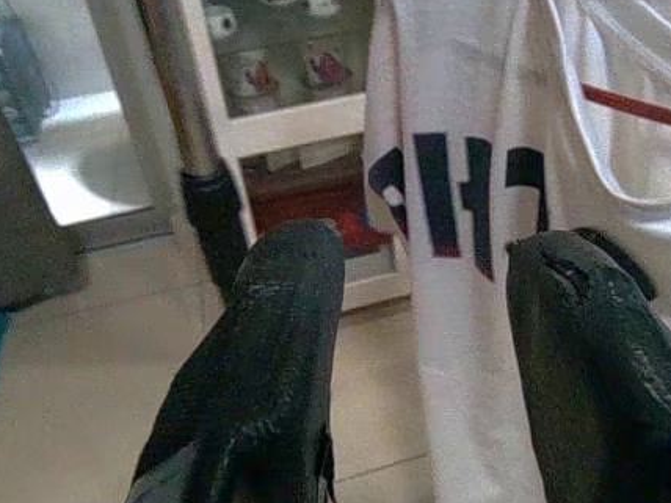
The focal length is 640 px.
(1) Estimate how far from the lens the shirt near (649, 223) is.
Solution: 29.8 cm
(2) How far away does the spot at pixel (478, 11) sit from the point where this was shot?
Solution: 34.7 cm
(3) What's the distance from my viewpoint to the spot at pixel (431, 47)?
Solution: 37.2 cm
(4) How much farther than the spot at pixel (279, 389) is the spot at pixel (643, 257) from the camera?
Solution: 24.5 cm
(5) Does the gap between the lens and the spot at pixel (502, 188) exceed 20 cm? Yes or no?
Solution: yes
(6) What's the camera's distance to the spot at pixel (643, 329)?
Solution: 6.8 cm
